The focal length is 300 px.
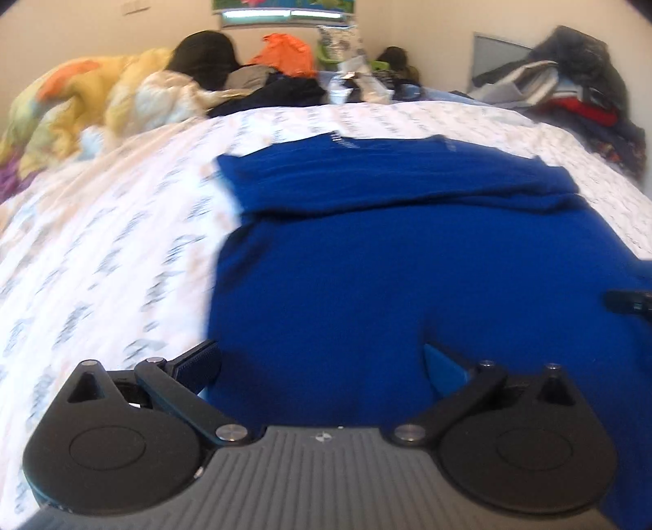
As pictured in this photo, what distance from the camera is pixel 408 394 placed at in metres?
0.129

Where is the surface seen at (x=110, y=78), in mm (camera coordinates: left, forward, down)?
(590, 561, -546)

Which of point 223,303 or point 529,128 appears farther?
point 529,128

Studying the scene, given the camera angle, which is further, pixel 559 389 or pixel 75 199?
pixel 75 199

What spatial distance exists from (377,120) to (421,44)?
100.41 inches

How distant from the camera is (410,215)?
9.49 inches

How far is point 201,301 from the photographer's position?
0.177m

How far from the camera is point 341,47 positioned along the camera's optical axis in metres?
1.916

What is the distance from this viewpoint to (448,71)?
2.042 m

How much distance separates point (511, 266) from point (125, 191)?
41.2 cm

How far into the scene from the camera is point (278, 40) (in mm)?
1220

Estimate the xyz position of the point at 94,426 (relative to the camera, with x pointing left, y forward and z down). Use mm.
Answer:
(53, 50, 36)

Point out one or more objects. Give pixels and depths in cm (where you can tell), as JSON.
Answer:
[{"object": "yellow quilt", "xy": [81, 94]}, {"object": "blue garment", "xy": [407, 264], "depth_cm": 19.3}]

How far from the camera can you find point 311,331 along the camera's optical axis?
159mm

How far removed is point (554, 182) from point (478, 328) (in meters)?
0.289

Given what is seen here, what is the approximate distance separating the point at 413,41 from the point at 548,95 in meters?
1.652

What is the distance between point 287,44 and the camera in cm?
122.6

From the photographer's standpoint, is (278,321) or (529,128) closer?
(278,321)
